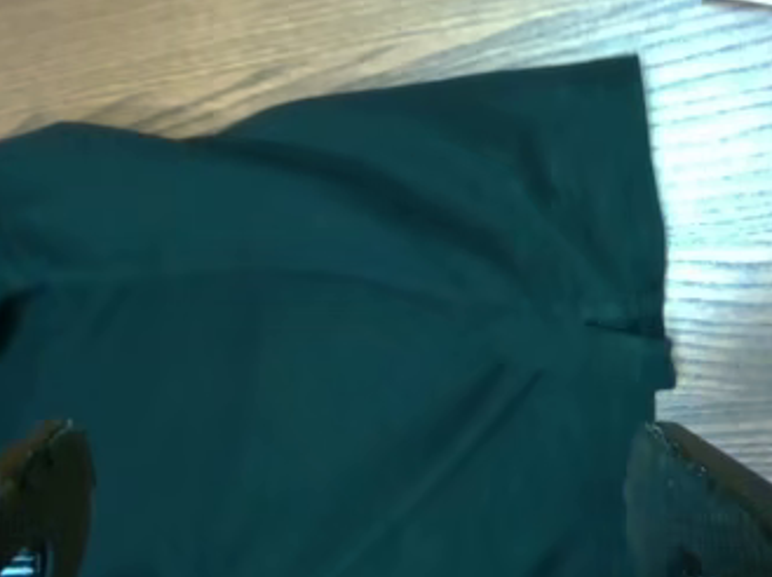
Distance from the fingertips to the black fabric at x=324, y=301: 328 mm.
